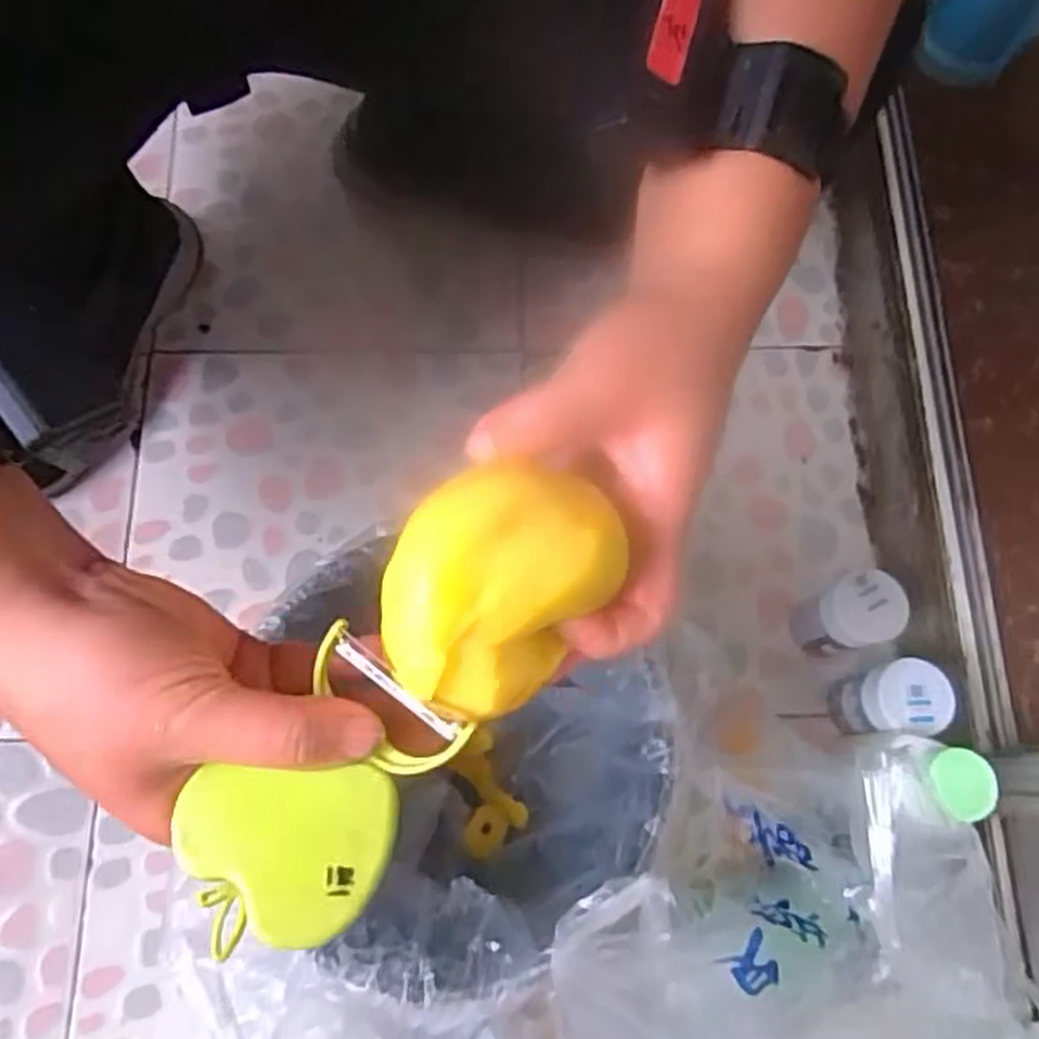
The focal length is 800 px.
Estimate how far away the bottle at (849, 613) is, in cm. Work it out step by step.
Edge pixels: (789, 628), (908, 599)
Physical size ≈ 8.5 cm
Size in pixels = √((908 − 789)² + (628 − 599)²) = 122 px
Distance = focal length × physical size / size in pixels = 800 × 8.5 / 122 = 55.7 cm
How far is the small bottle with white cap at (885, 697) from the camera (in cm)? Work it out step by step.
Edge pixels: (829, 693), (957, 699)
Physical size ≈ 8.6 cm
Size in pixels = √((957 − 829)² + (699 − 693)²) = 128 px
Distance = focal length × physical size / size in pixels = 800 × 8.6 / 128 = 53.8 cm
